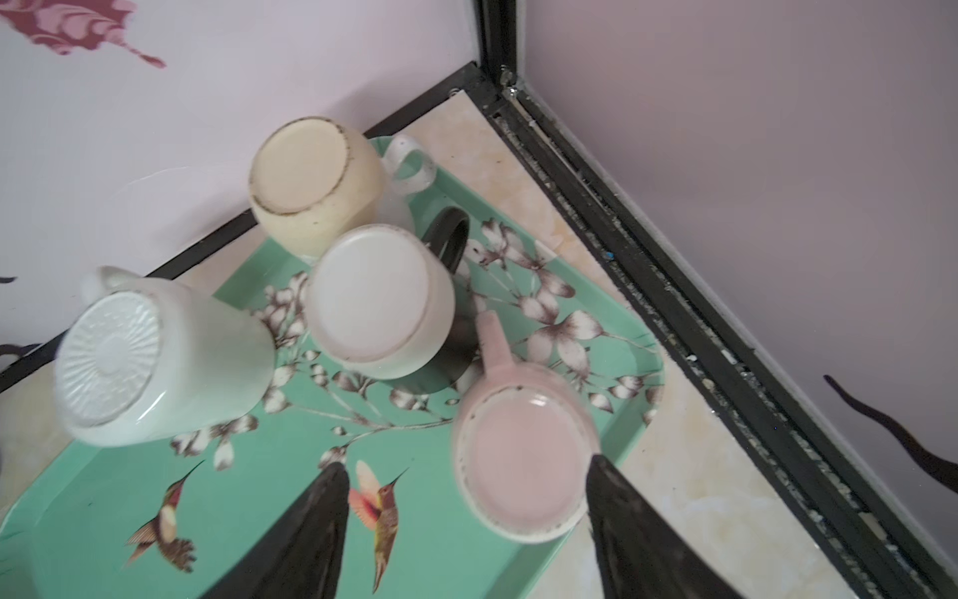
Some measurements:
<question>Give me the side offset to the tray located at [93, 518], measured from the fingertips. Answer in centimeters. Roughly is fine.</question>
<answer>29 cm to the left</answer>
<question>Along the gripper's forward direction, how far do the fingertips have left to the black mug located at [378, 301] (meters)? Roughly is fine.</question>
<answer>0.08 m</answer>
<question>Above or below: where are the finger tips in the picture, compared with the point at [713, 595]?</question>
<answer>Above</answer>
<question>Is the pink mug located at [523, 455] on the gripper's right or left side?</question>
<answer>Right</answer>
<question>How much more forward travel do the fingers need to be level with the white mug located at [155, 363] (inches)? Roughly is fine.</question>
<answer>3 in</answer>
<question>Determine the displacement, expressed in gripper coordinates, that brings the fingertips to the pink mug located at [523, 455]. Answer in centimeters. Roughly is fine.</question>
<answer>2 cm to the right, then 3 cm down, then 3 cm forward</answer>
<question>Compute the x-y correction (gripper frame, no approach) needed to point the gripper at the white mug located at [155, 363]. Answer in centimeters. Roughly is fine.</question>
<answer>17 cm to the left, then 3 cm down</answer>
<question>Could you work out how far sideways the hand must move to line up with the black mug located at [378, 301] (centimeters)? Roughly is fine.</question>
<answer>4 cm to the left</answer>
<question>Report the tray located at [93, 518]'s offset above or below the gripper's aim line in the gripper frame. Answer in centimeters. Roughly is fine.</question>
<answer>18 cm down</answer>
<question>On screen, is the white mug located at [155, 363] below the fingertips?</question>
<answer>No</answer>
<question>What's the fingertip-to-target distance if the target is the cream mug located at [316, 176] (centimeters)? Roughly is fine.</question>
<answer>18 cm</answer>
